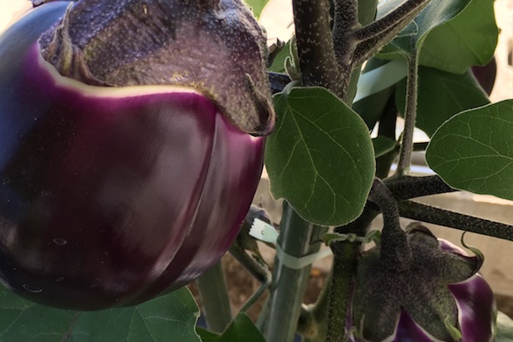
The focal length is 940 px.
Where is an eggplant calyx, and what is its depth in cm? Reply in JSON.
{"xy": [410, 289], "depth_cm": 40.6}
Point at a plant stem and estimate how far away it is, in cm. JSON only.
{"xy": [409, 113], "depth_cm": 42.6}
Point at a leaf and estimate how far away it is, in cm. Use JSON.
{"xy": [320, 157], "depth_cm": 33.5}
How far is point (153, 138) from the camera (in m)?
0.271
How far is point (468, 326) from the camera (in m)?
0.410
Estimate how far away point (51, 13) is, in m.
0.284
